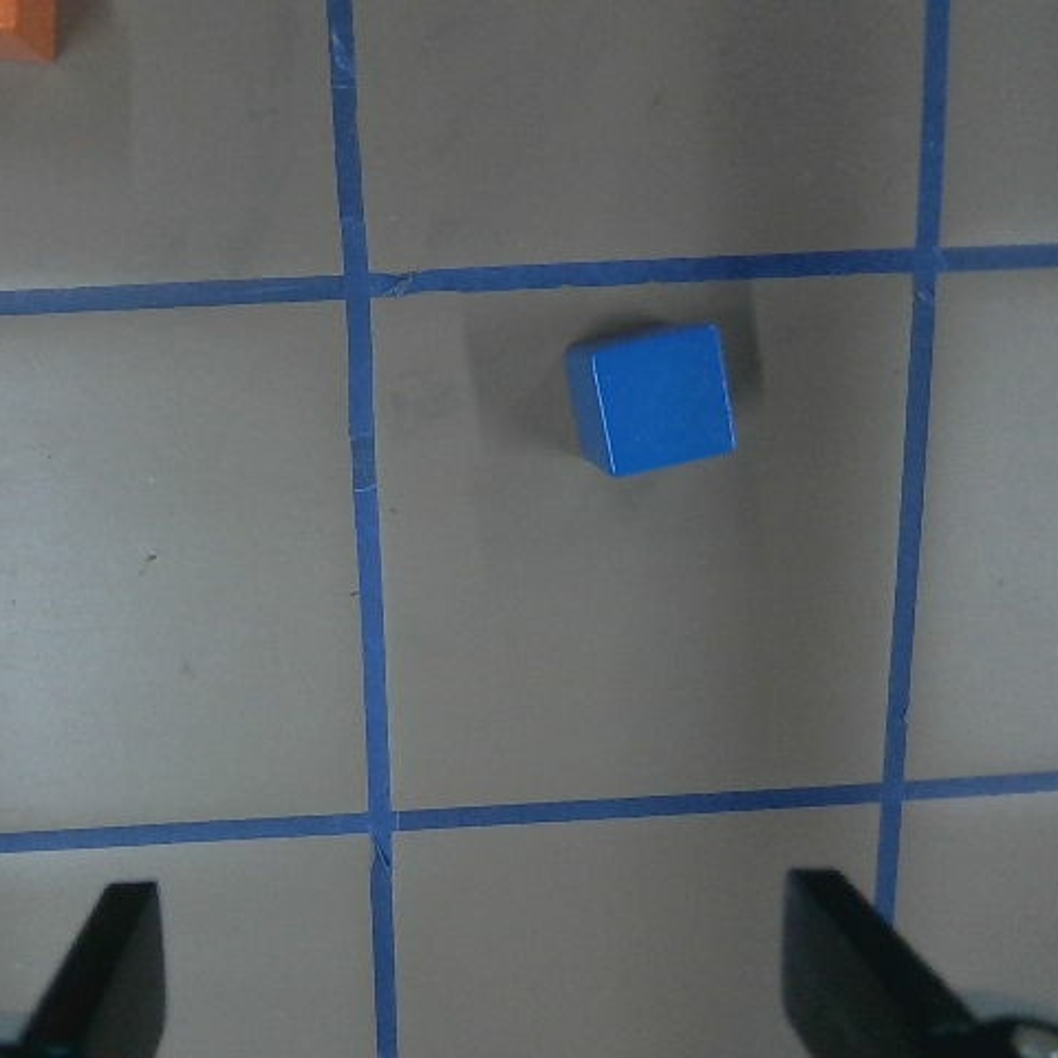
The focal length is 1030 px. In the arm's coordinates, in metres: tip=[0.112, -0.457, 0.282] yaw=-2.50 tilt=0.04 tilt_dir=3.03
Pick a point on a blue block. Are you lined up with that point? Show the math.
Blue block: at (653, 406)
Going straight down, the gripper lands at: (399, 570)
Error right in the image ≈ 0.095 m
Error up in the image ≈ 0.070 m
Image right, in the arm's axes = (cos(yaw), sin(yaw)) = (cos(-2.50), sin(-2.50)) = (-0.801, -0.598)
Image up, in the arm's axes = (-sin(yaw), cos(yaw)) = (0.598, -0.801)
Move = error right × image right + error up × image up = 0.095 × (-0.801, -0.598) + 0.070 × (0.598, -0.801) = (-0.034, -0.113) m
Target = tip + move = (0.112, -0.457) + (-0.034, -0.113) = (0.078, -0.570) m
Distance to move = √((-0.034)² + (-0.113)²) = 0.118 m
Lined up (within 0.02 m)? 0.118 ≥ 0.02, so no
